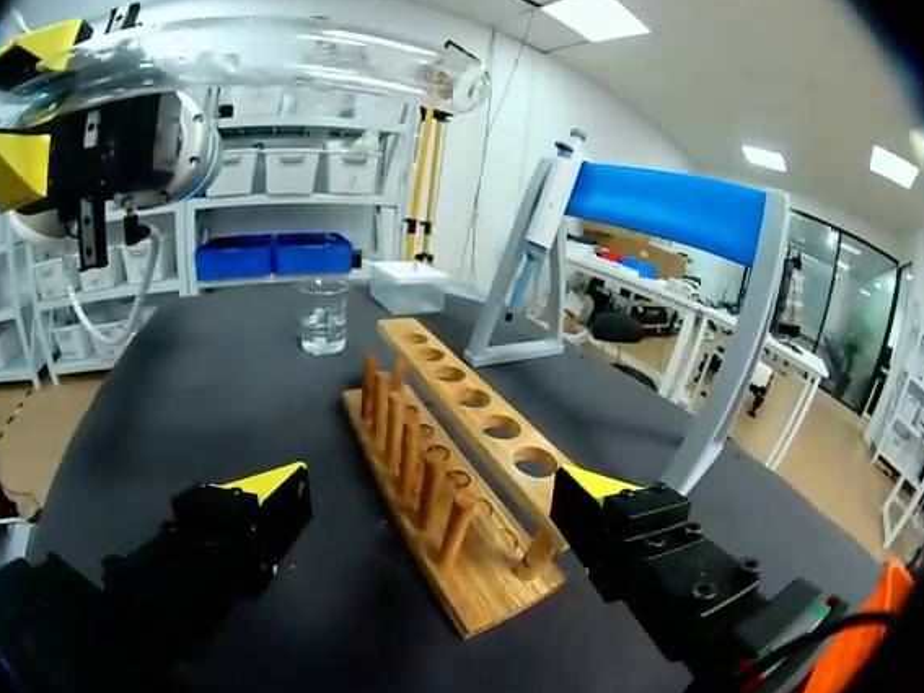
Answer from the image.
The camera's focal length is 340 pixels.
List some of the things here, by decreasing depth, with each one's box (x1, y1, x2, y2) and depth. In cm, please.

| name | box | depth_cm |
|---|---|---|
| white table | [567, 243, 702, 401] | 199.8 |
| blue storage bin | [274, 233, 354, 276] | 159.3 |
| white storage bin | [328, 142, 381, 194] | 155.2 |
| blue storage bin | [196, 235, 274, 282] | 145.5 |
| black office chair | [590, 310, 657, 390] | 142.4 |
| white storage bin | [264, 148, 319, 194] | 139.6 |
| white storage bin | [207, 152, 257, 197] | 131.2 |
| white storage bin | [370, 261, 448, 315] | 56.4 |
| wooden test tube rack | [344, 355, 564, 638] | 17.6 |

